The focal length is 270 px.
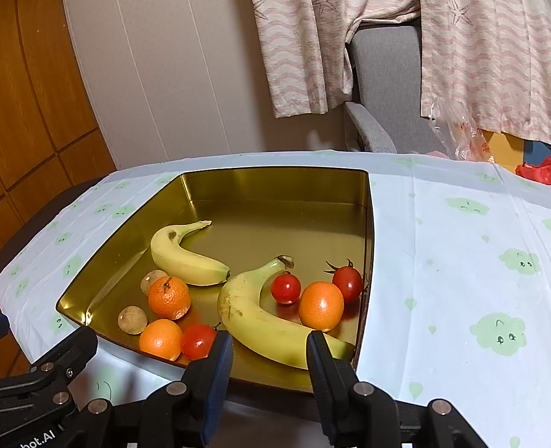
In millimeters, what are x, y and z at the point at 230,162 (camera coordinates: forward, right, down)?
(552, -94, -132)

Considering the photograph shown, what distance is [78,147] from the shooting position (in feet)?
3.956

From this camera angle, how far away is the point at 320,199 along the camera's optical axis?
359 millimetres

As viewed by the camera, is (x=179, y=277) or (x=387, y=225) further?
(x=387, y=225)

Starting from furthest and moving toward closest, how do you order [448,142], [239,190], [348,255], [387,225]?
[448,142] > [239,190] > [387,225] > [348,255]

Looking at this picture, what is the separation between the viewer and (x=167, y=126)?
53.44 inches

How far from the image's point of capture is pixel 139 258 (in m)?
0.313

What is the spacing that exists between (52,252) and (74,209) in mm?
231

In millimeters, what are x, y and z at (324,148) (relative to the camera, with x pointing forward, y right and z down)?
(1318, 248, -393)

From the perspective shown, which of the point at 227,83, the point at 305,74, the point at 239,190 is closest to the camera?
the point at 239,190

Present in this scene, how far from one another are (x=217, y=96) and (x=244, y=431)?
1.375m

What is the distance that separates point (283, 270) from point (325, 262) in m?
0.043

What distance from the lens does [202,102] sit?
1256 mm

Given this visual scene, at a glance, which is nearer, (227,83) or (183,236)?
(183,236)

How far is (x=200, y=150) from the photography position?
4.670 feet

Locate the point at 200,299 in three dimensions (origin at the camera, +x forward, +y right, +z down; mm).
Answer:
(244, -72, 72)

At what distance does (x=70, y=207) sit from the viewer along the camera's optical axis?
0.639 meters

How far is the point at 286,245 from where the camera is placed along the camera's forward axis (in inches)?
11.58

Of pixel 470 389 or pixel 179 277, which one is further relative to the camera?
pixel 179 277

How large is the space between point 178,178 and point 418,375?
0.390m

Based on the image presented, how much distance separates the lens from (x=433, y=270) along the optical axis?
0.231 metres

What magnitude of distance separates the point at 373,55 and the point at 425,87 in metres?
0.220

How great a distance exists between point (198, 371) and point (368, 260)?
0.183 m
